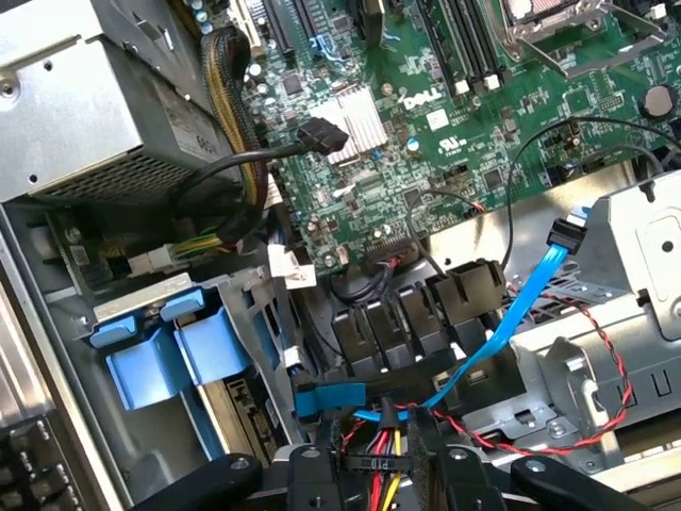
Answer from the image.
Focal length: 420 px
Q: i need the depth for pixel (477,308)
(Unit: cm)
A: Approx. 23.3 centimetres.
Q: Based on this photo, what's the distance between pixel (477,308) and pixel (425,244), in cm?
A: Approx. 9.7 centimetres.
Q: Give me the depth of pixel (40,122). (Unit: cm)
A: Approx. 16.1 centimetres.
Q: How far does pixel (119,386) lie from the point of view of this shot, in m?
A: Approx. 0.176 metres.
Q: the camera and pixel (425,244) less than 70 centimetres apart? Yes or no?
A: Yes.
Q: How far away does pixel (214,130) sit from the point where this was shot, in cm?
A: Approx. 27.5 centimetres.
